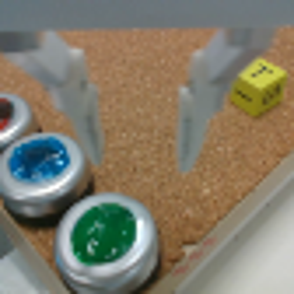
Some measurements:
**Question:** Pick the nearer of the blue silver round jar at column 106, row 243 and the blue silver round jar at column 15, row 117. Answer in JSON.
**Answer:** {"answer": "blue silver round jar at column 106, row 243"}

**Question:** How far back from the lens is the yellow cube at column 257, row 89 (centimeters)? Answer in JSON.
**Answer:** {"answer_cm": 31.5}

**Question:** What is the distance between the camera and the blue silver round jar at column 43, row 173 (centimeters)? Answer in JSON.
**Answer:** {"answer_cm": 26.0}

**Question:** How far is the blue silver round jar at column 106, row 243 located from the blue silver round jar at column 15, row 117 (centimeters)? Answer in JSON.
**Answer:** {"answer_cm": 14.2}

